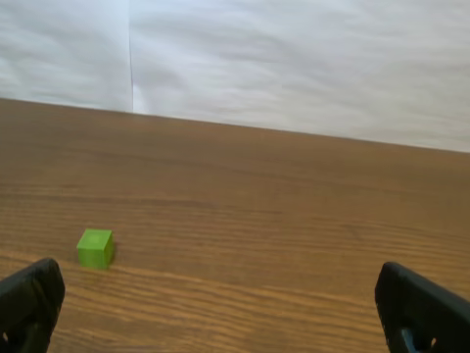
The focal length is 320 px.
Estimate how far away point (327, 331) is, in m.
0.276
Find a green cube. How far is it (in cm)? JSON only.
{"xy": [96, 249], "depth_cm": 30.5}
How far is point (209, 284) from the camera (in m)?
0.309
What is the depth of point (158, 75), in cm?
59.9
